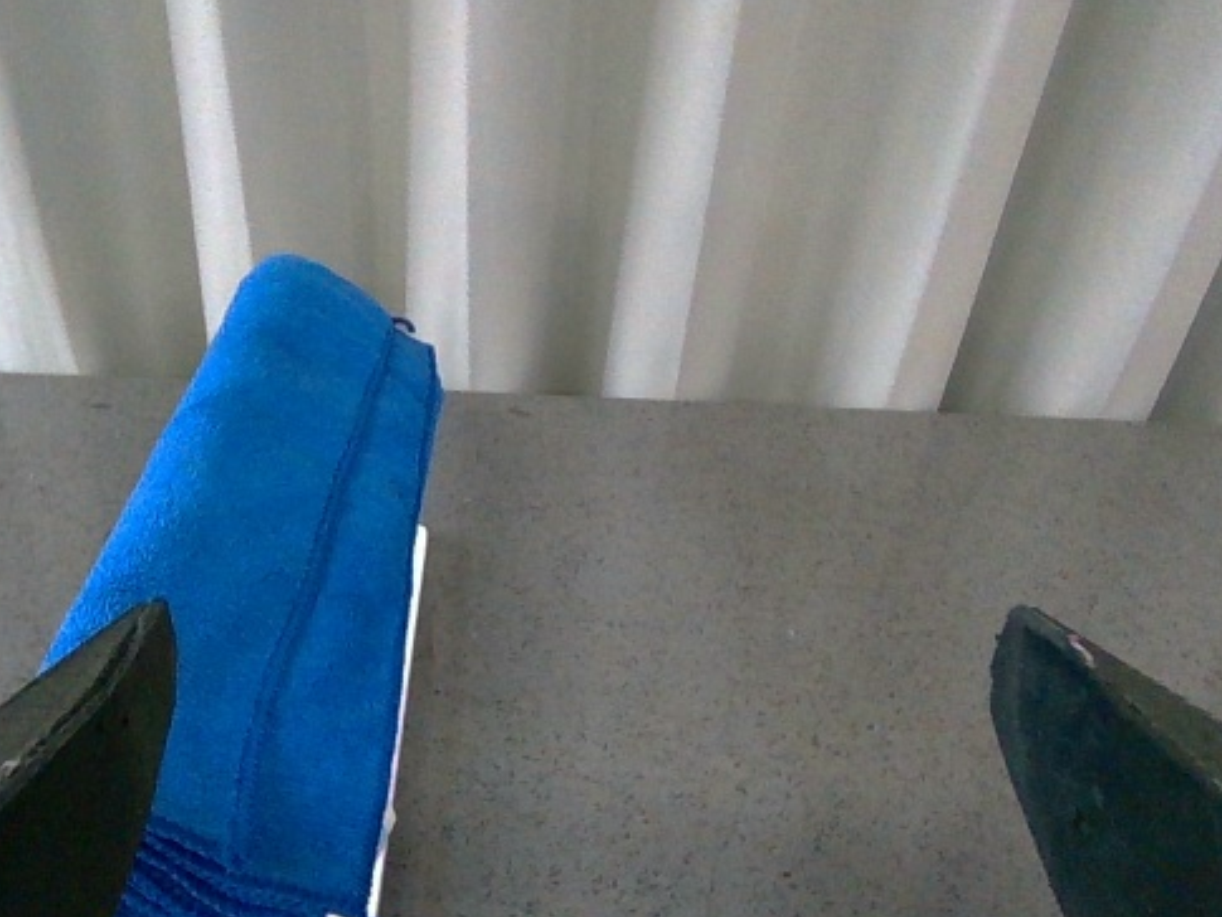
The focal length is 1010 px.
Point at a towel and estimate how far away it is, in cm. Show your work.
Pixel: (268, 570)
Edge pixels: (83, 590), (413, 628)
Size in pixels = √((413 − 83)² + (628 − 590)²) = 332 px
Physical size ≈ 10.8 cm
Distance from the camera = focal length × physical size ÷ size in pixels = 1010 × 10.8 ÷ 332 = 32.9 cm
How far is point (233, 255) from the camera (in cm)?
65.0
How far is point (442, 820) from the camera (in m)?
0.412
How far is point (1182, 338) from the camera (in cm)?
69.0
